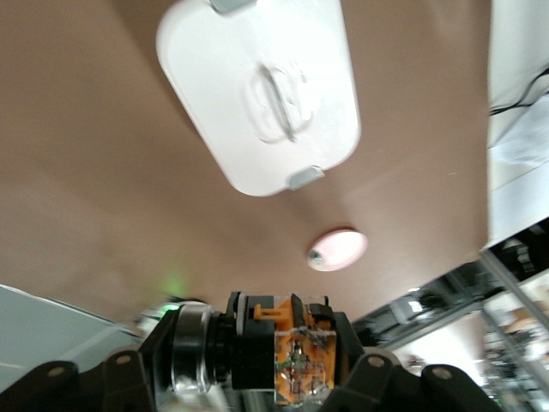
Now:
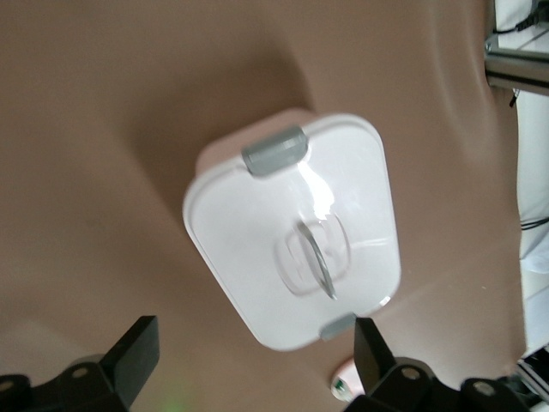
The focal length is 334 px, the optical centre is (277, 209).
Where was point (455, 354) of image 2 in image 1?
[423, 238]
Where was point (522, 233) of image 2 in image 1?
[491, 118]
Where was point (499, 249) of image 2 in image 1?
[468, 135]
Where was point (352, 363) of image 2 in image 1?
[327, 237]
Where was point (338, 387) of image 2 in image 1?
[315, 258]
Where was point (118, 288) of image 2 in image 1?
[113, 147]
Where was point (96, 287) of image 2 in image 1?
[93, 144]
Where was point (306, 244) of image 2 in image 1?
[269, 88]
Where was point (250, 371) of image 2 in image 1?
[235, 236]
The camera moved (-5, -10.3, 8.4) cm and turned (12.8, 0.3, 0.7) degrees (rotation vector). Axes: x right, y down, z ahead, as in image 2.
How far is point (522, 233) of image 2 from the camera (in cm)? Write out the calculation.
In image 1: (491, 118)
Lens distortion: small
With the camera's turn undone = (491, 118) rotated by (-12.8, -0.3, -0.7) degrees = (480, 192)
Shift in x = 480 - 522 = -42 px
Pixels from centre = 480 - 277 = 203 px
Depth = (focal length * move right - pixels from centre * move ahead) / shift = (334 * (-5) - 203 * 8.4) / (-42) = (-1670 - 1705.2) / (-42) = -3375.2 / (-42) = 80.4 cm
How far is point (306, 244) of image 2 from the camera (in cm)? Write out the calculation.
In image 1: (269, 88)
Lens distortion: small
With the camera's turn undone = (269, 88) rotated by (-12.8, -0.3, -0.7) degrees = (267, 167)
Shift in y = 167 - 244 = -77 px
Pixels from centre = 167 - 209 = -42 px
Depth = (focal length * move down - pixels from centre * move ahead) / shift = (334 * (-10.3) - (-42) * 8.4) / (-77) = (-3440.2 - (-352.8)) / (-77) = -3087.4 / (-77) = 40.1 cm
